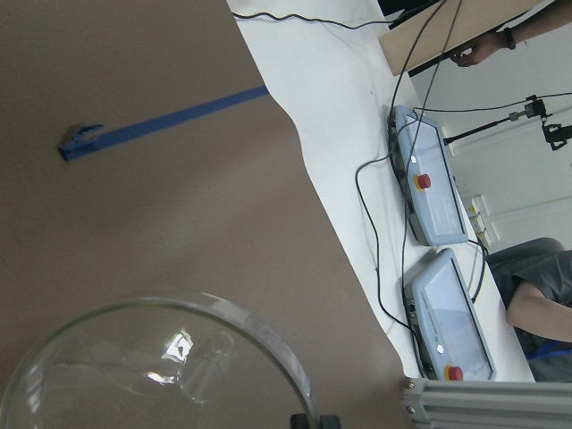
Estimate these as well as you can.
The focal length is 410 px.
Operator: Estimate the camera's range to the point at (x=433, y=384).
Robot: Approximately 45 centimeters
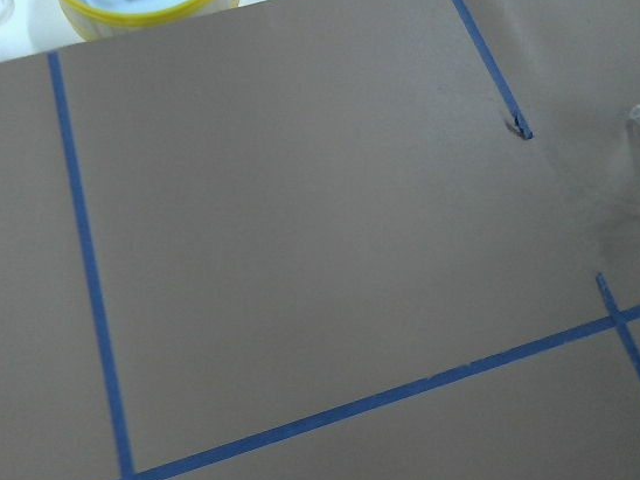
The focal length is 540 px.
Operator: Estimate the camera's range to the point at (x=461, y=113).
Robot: Approximately 51 centimeters
